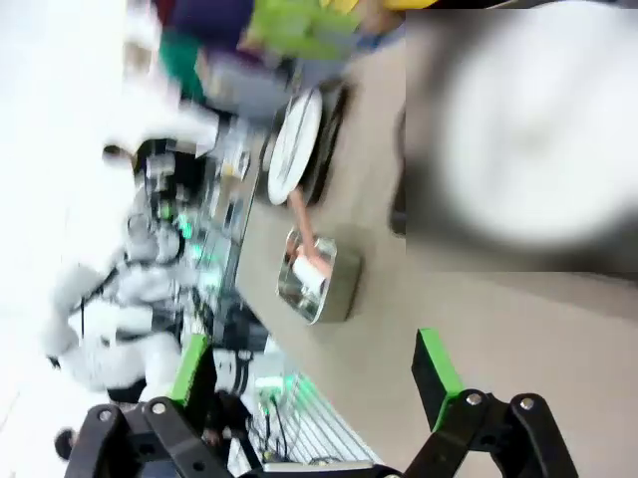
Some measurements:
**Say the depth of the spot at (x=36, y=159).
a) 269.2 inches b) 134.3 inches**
b

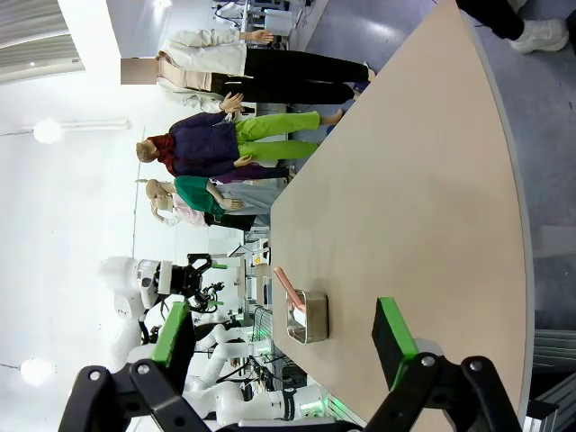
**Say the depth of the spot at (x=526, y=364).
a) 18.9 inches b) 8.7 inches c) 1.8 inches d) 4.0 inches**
b

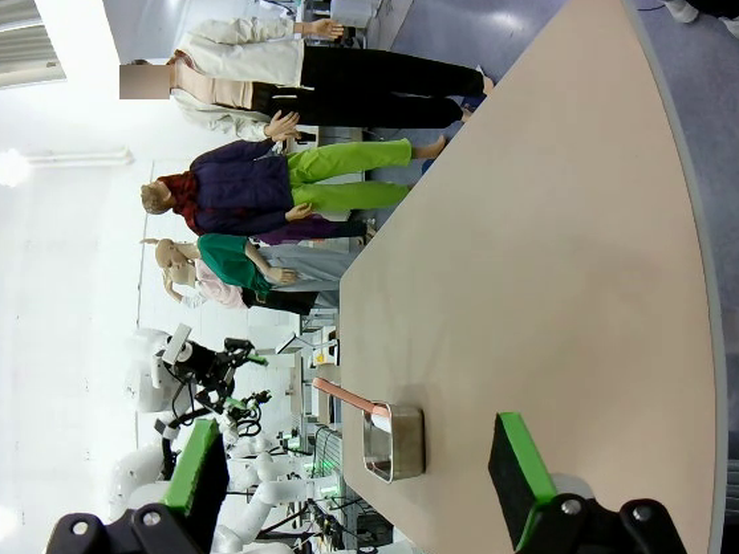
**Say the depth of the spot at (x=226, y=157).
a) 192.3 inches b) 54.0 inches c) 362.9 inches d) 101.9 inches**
d

